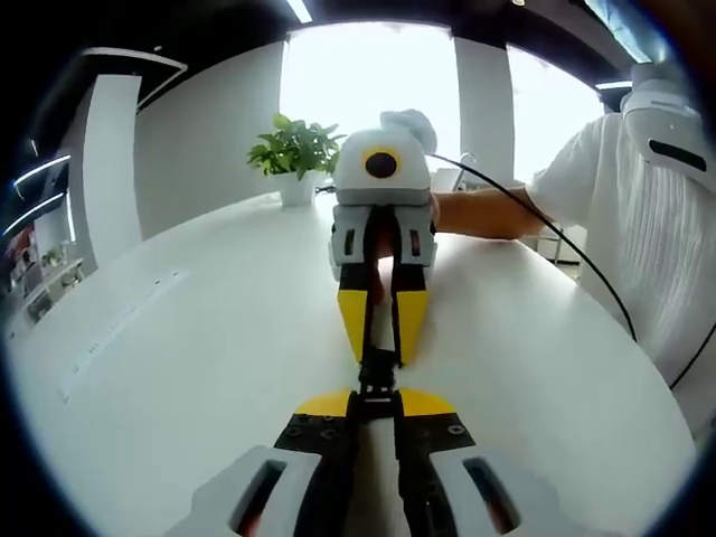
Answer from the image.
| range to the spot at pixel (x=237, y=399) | 12.3 cm |
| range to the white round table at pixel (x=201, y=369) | 14.1 cm |
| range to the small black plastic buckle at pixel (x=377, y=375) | 14.0 cm |
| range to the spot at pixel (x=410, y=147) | 14.9 cm |
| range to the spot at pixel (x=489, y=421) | 10.8 cm |
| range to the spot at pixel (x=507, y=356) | 15.3 cm |
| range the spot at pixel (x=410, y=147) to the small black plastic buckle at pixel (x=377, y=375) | 15.7 cm |
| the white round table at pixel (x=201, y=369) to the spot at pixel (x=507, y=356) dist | 23.5 cm |
